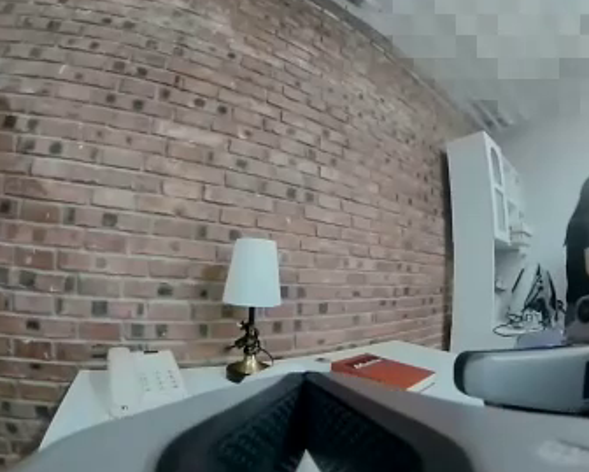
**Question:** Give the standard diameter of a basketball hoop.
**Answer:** 18 inches (about 46 cm)

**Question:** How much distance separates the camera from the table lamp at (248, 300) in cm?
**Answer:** Estimated at 65.7 cm.

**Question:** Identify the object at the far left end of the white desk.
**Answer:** It is a white telephone with push buttons.

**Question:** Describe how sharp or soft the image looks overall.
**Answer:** The image looks somewhat soft, with little fine detail.

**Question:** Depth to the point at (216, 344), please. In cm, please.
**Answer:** Roughly 76.3 cm.

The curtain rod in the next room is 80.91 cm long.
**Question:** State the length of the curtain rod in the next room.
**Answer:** The curtain rod is 80.91 cm long.

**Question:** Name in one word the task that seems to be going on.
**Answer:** Manipulation

